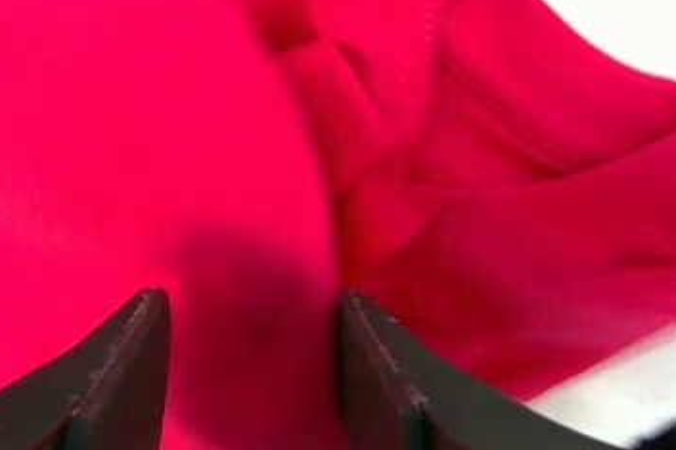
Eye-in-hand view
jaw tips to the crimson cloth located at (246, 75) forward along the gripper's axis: 5.1 centimetres
